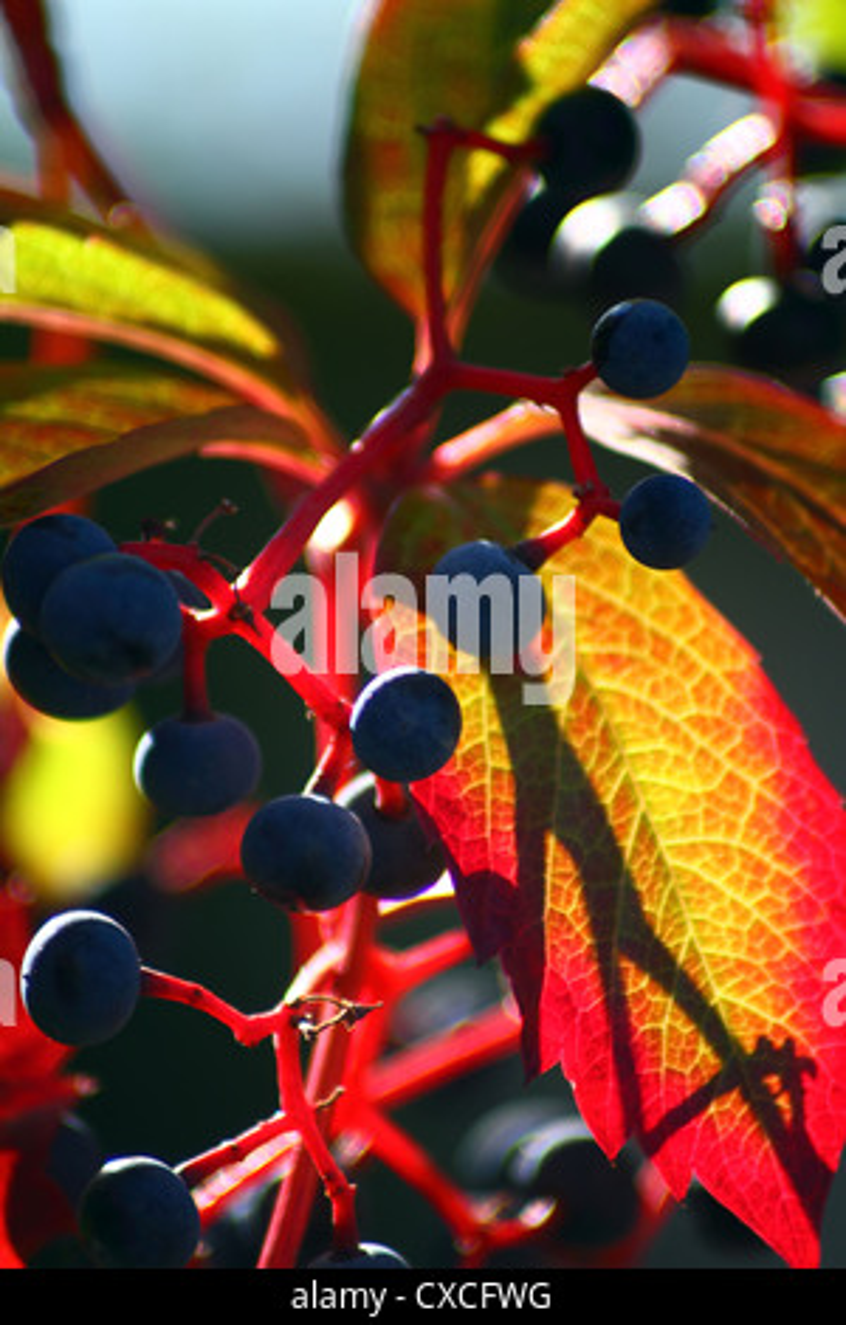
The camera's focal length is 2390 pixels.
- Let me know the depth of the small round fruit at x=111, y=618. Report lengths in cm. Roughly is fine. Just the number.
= 12
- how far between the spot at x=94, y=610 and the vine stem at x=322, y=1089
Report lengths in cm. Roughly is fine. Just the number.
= 3
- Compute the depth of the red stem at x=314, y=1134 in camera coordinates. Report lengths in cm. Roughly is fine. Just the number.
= 13
